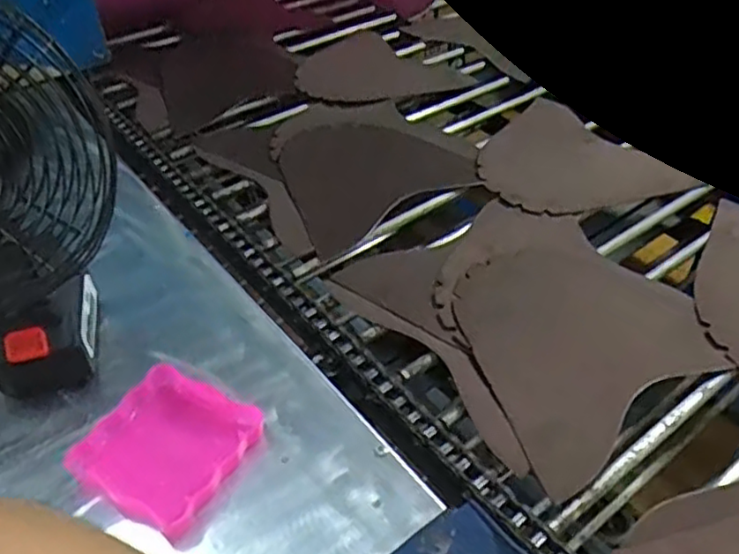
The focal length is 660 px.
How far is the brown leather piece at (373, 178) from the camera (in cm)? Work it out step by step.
Edge pixels: (309, 238), (476, 150)
Physical size ≈ 24.7 cm
Apparent size = √((476 − 309)² + (238 − 150)²) = 189 px
Distance from the camera = focal length × physical size ÷ apparent size = 660 × 24.7 ÷ 189 = 86.3 cm
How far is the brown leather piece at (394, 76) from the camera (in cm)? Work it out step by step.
Edge pixels: (300, 90), (461, 73)
Physical size ≈ 24.8 cm
Apparent size = √((461 − 300)² + (90 − 73)²) = 162 px
Distance from the camera = focal length × physical size ÷ apparent size = 660 × 24.8 ÷ 162 = 101.0 cm
